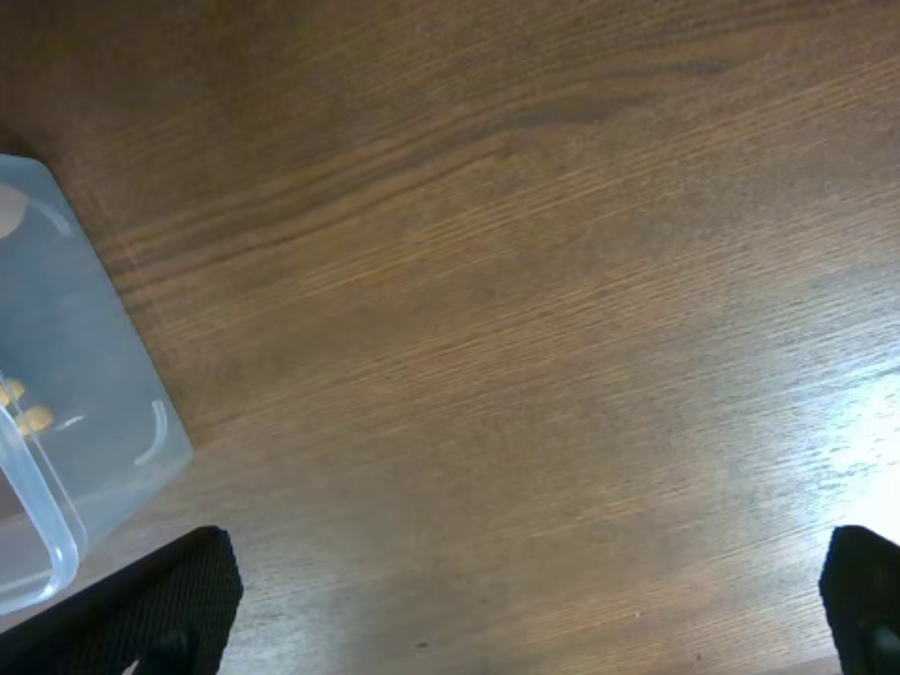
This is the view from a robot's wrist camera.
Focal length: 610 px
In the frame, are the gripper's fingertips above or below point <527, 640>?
above
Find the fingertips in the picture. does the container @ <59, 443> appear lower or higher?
higher
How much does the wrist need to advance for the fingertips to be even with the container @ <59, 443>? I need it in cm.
12.2 centimetres
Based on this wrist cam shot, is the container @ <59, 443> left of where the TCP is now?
yes
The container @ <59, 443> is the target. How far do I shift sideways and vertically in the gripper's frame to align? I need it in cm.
left 18.0 centimetres / down 6.4 centimetres
